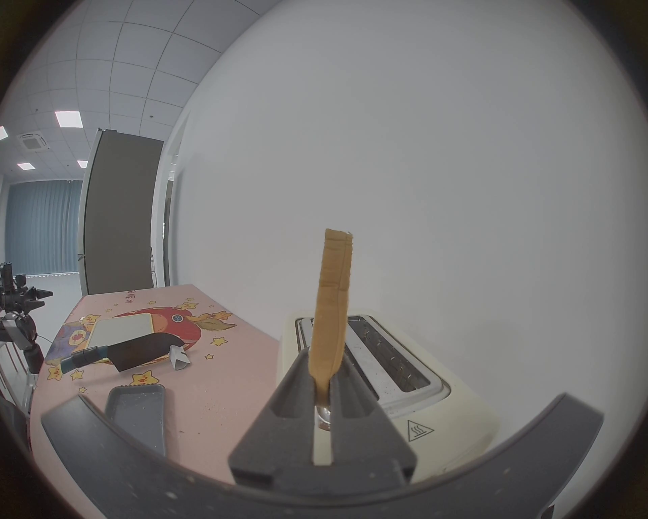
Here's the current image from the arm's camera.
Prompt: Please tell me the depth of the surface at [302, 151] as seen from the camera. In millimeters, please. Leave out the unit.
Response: 358

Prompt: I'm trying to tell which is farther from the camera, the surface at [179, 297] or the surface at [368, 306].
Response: surface at [179, 297]

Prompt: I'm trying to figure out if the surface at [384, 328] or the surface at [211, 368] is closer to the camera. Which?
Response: surface at [384, 328]

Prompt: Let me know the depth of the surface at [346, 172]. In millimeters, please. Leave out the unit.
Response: 302

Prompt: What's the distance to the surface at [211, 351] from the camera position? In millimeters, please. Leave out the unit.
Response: 327

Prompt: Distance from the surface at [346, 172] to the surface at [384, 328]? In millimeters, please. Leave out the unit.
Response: 268

